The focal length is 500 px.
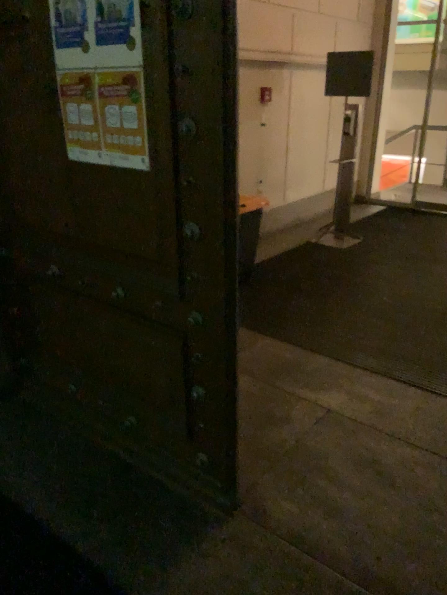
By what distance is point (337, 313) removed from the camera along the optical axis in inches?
140

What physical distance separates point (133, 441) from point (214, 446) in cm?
48

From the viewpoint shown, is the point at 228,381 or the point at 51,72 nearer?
the point at 228,381

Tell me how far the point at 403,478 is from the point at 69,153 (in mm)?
1822

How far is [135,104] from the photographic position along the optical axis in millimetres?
1562

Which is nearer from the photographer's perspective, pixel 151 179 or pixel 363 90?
pixel 151 179

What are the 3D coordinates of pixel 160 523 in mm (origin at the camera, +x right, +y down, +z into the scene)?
(-224, 842, 1809)

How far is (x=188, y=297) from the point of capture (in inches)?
65.9

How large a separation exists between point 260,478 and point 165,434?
43cm

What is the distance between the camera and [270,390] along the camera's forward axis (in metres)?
2.63

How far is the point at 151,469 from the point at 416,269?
3.26 metres

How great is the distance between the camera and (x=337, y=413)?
8.02 ft

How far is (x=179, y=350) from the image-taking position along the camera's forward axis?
1801 mm

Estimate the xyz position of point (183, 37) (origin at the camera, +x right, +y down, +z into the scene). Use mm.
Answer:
(-106, -699, 1373)

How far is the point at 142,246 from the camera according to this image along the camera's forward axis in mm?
1753

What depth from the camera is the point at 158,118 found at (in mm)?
1536

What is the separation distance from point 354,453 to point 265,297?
5.89 feet

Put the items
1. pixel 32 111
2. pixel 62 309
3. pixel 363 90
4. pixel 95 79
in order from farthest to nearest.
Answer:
pixel 363 90 > pixel 62 309 > pixel 32 111 > pixel 95 79

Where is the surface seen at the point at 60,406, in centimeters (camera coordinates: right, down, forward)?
(-77, 55, 238)

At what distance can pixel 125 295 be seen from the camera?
1.89m

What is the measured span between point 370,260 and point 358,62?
1.94m

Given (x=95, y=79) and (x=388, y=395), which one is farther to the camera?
(x=388, y=395)

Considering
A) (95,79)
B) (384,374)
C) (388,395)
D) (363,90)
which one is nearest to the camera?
(95,79)
